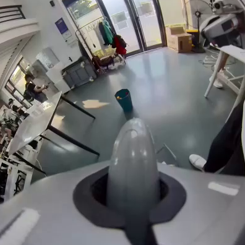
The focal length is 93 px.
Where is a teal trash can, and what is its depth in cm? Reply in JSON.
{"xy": [123, 99], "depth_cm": 117.2}
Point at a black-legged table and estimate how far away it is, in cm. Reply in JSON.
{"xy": [41, 119], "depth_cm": 69.4}
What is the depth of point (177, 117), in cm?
100.9
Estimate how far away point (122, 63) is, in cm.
266.9
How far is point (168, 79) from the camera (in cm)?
148.2
